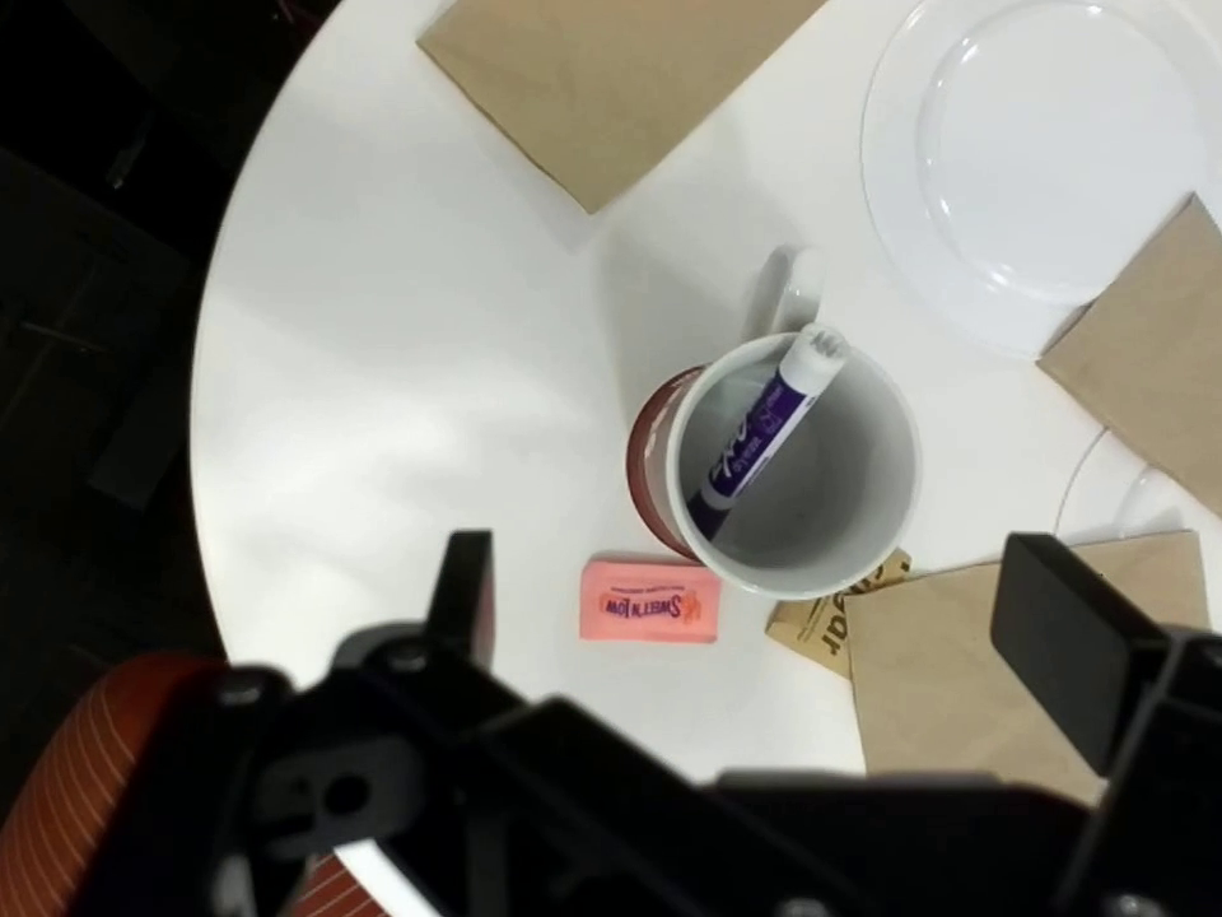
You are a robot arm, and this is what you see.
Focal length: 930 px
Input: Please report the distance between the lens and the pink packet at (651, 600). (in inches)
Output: 16.4 in.
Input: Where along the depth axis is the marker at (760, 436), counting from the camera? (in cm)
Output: 33.7 cm.
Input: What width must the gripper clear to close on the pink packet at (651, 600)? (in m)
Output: 0.037 m.
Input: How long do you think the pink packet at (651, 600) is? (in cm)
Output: 6.4 cm.
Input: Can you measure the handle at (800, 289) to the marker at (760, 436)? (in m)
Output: 0.054 m.
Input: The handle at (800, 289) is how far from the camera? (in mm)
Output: 335 mm.
